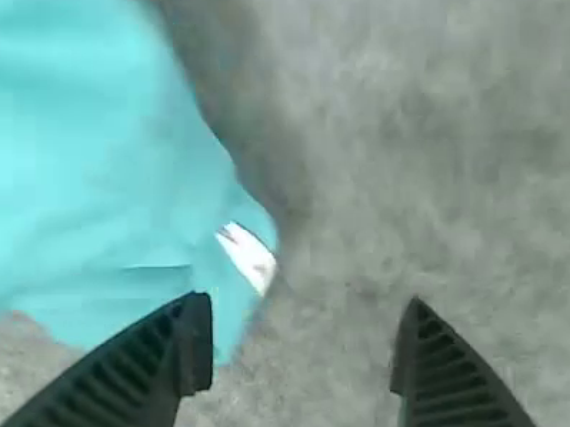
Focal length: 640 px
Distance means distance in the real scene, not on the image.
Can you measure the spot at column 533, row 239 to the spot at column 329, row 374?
78 millimetres

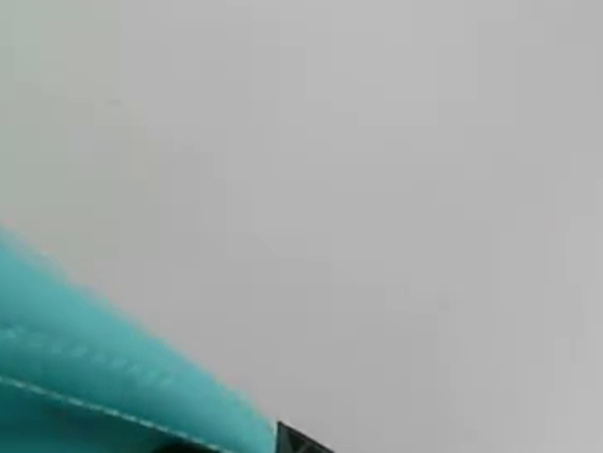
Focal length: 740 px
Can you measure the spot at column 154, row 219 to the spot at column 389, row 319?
174 millimetres

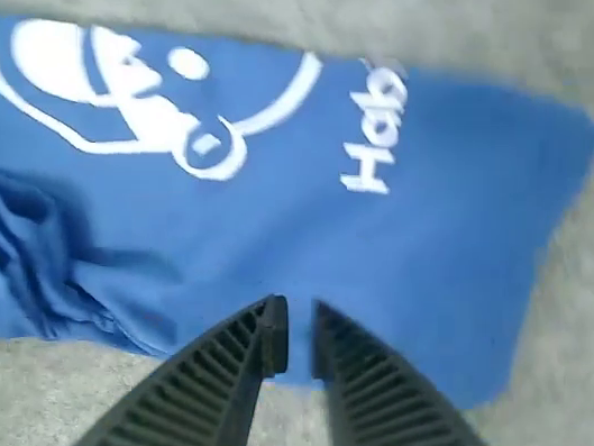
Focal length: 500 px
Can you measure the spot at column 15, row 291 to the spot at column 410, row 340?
168 millimetres

